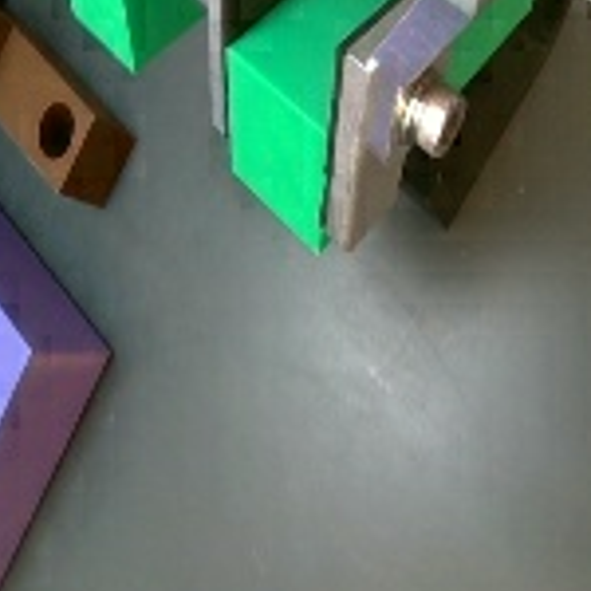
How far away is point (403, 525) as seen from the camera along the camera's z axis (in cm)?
23.1

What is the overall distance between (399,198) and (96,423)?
6.09 inches

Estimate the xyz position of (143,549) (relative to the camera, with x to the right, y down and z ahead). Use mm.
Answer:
(-66, 83, 267)

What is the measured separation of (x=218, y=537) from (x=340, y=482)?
56 mm

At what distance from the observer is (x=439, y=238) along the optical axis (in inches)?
9.12

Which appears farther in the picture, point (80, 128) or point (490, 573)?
point (80, 128)

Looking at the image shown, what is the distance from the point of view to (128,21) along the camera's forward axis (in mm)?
171

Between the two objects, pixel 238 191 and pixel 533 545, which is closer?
pixel 533 545

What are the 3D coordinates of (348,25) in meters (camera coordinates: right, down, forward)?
(0.013, -0.049, 0.148)

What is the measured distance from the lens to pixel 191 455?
0.859 ft

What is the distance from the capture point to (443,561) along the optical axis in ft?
0.74

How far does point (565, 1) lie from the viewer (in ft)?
0.68

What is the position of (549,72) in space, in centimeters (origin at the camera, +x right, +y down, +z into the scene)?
(8.9, -5.9, 22.1)

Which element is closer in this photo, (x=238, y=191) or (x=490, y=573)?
(x=490, y=573)

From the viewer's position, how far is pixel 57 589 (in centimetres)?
28.2

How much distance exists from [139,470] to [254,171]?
15.1 centimetres

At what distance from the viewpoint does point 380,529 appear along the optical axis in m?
0.23

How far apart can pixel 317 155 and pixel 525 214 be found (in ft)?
0.38

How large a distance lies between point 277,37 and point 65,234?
0.598 feet

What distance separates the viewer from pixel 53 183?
0.841 ft

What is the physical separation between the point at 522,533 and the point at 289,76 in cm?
14.9

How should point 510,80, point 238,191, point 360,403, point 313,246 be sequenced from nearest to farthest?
point 313,246, point 510,80, point 360,403, point 238,191

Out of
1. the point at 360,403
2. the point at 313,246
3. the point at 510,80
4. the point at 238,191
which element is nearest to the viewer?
the point at 313,246
